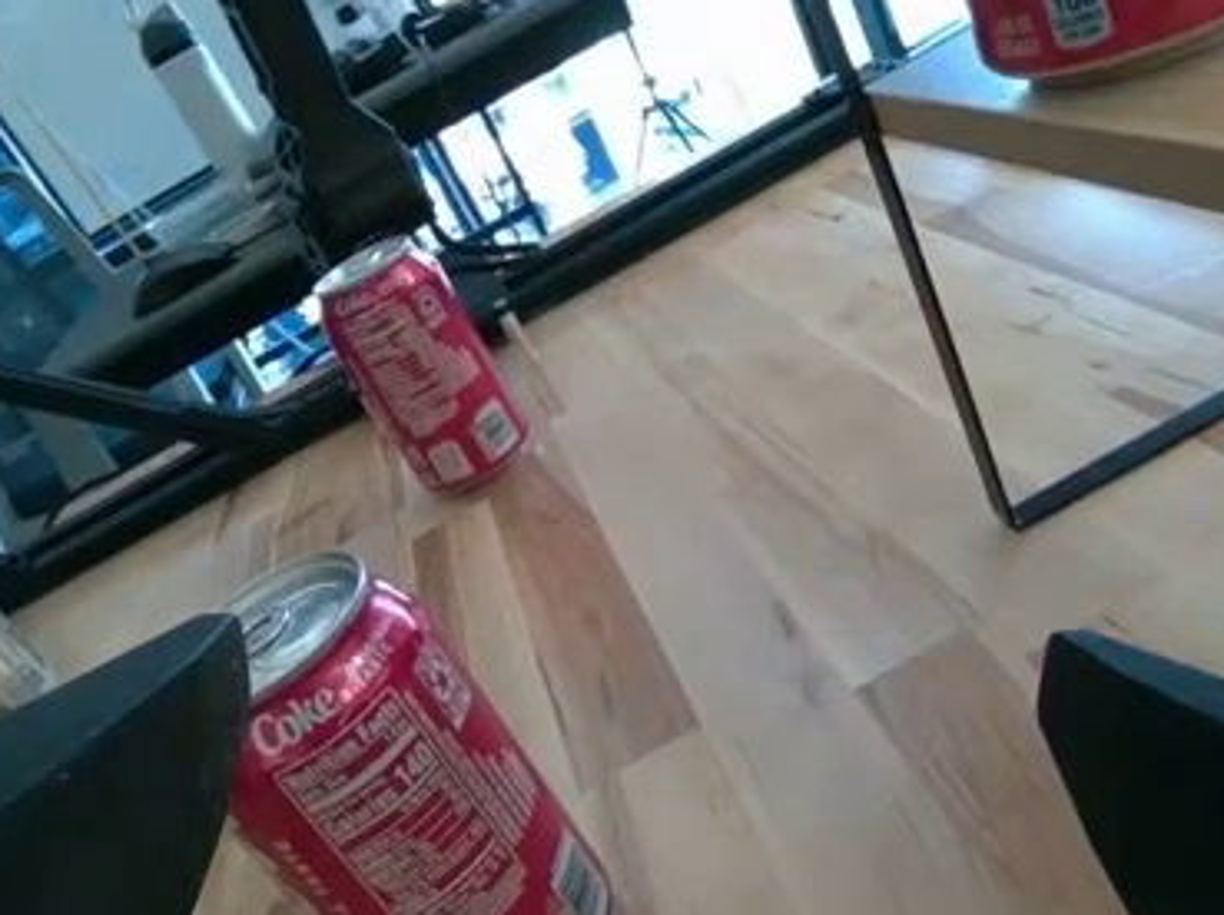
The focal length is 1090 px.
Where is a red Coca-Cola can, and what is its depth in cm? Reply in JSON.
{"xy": [409, 349], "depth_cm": 51.9}
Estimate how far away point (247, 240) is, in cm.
117.1
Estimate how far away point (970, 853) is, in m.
0.259
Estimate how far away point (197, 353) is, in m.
1.103
